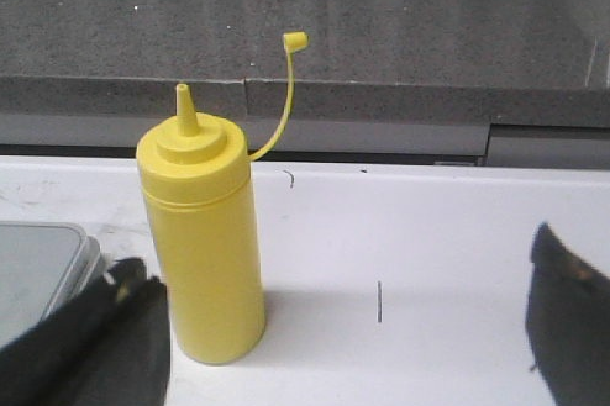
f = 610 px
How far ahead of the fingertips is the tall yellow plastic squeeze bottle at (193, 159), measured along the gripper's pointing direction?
Still 7.8 inches.
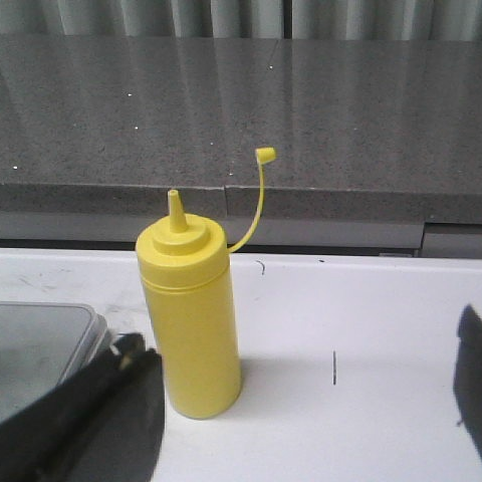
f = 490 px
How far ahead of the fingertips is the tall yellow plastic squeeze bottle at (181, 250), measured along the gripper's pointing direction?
Still 7.8 inches.
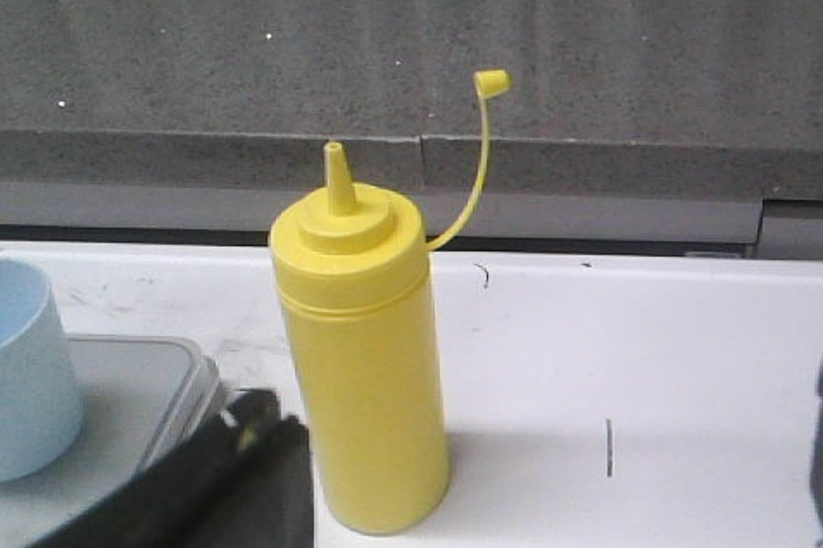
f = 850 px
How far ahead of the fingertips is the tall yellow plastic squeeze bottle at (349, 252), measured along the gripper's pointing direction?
Still 7.9 inches.
